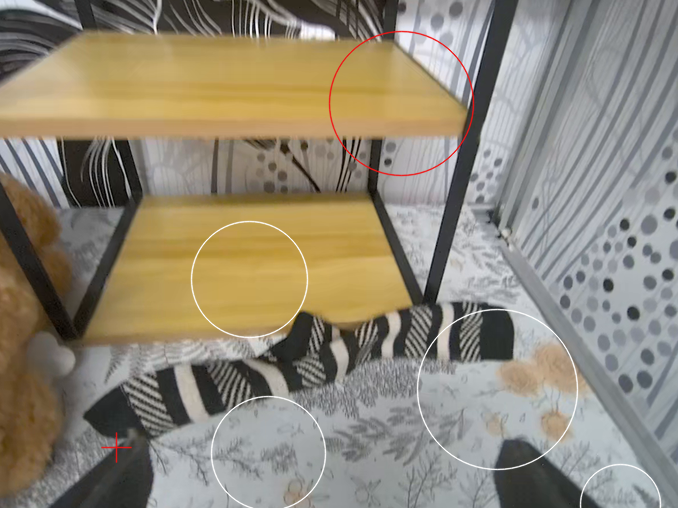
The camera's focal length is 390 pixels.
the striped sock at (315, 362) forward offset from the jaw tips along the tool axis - 5.9 in
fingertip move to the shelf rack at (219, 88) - 2.9 in left; 2.3 in up; 8.5 in forward
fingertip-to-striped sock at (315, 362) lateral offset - 0.3 in left
